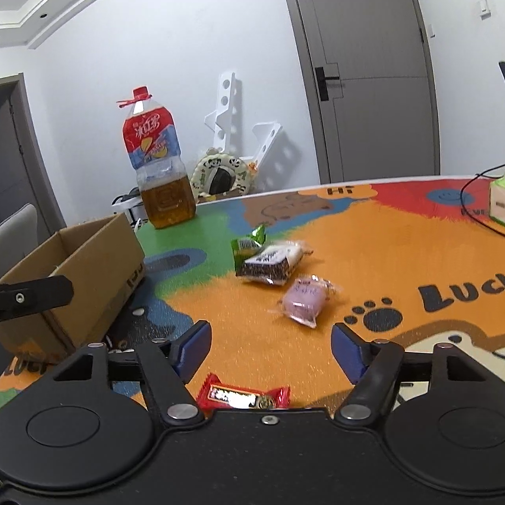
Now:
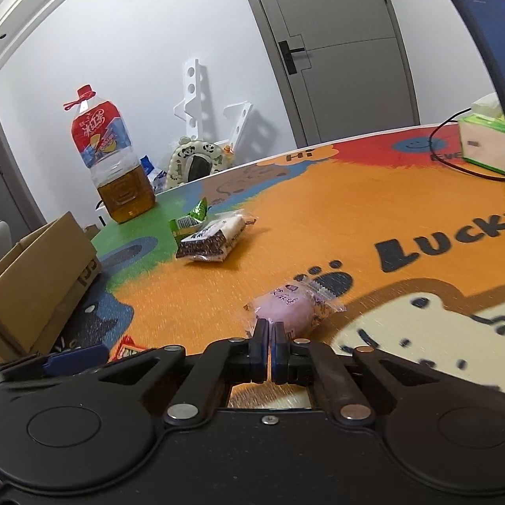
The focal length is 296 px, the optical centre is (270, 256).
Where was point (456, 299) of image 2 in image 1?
[481, 338]
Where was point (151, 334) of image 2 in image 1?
[217, 346]
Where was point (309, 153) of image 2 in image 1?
[349, 190]
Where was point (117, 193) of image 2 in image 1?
[160, 199]
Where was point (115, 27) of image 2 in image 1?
[157, 27]
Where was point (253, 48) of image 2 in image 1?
[289, 70]
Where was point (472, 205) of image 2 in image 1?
[496, 261]
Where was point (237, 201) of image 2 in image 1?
[285, 228]
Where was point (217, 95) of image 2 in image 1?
[248, 111]
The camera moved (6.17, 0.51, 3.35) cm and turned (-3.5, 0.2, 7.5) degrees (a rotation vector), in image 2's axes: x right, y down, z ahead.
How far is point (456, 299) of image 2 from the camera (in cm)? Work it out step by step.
Same point in image 1: (481, 338)
Lens distortion: too large to triangulate
Depth ≈ 16.3 cm
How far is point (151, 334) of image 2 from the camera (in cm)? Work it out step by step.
Same point in image 1: (217, 346)
Lens distortion: too large to triangulate
Depth ≈ 23.1 cm
